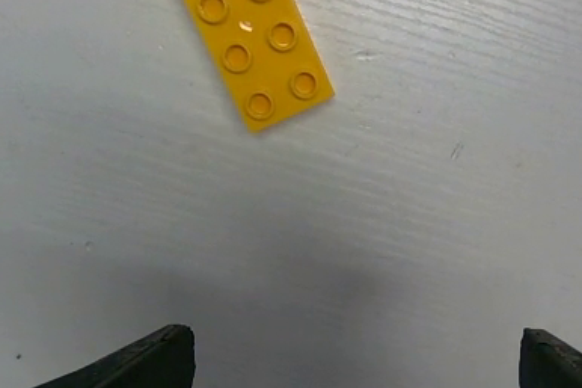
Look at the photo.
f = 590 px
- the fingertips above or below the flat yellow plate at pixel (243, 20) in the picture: below
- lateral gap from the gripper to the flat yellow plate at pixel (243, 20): left 3.6 centimeters
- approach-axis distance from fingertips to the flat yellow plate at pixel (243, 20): 9.5 centimeters
